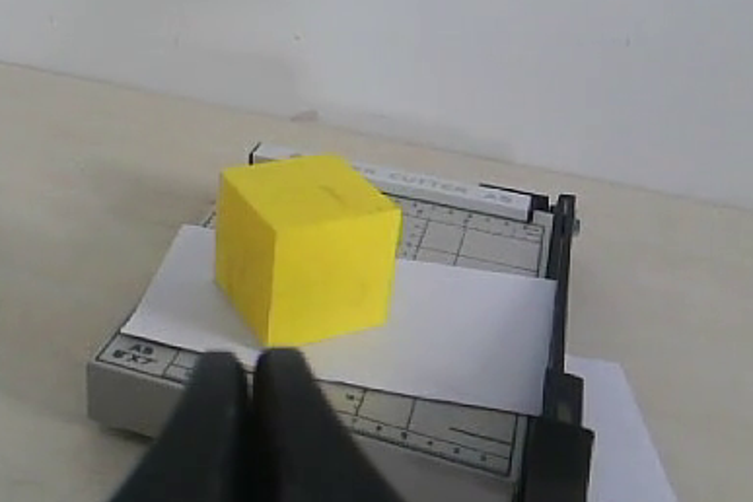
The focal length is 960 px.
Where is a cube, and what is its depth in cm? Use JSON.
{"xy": [308, 232], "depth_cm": 39.1}
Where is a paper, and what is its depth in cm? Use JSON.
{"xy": [629, 485], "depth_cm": 40.4}
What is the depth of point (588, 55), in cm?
63.7
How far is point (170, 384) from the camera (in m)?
0.39
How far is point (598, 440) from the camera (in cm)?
42.7
